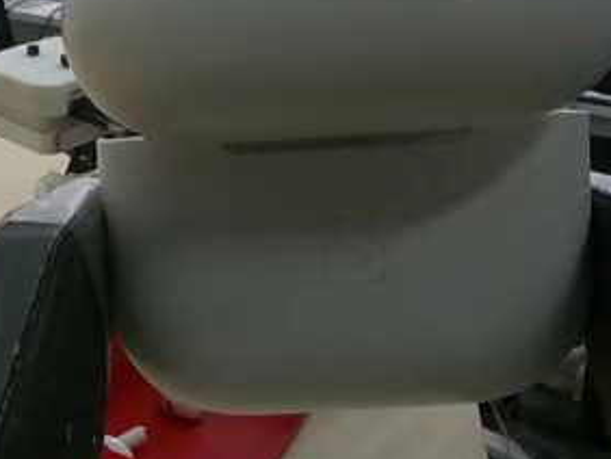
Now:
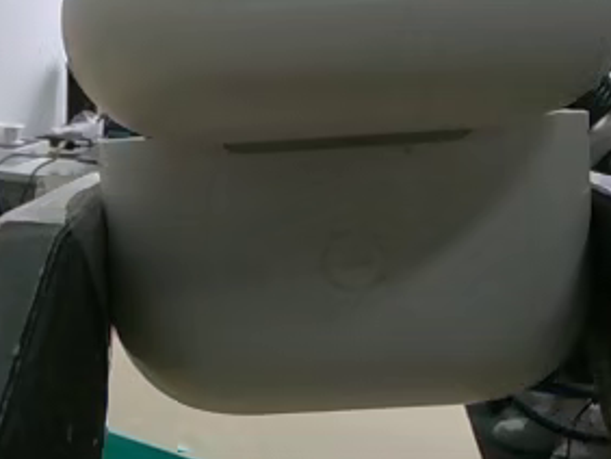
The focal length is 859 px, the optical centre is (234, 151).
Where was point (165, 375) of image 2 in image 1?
on the gripper
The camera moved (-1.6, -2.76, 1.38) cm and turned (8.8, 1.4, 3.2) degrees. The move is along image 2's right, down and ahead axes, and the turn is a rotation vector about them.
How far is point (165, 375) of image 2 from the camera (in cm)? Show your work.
Same point in image 1: it moves with the camera, so can't triangulate
Depth by eye ≈ 9.4 cm
